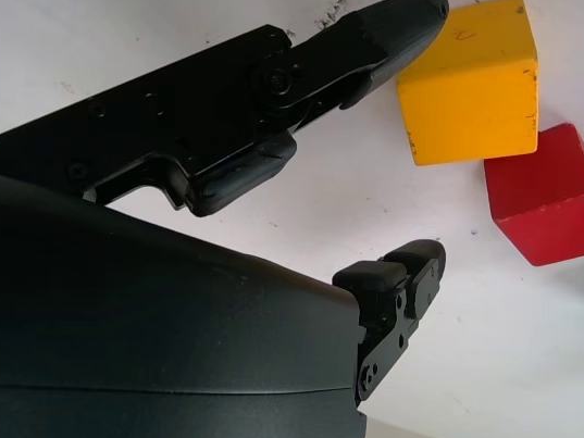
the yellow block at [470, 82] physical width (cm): 4.8
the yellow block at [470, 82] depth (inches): 6.0
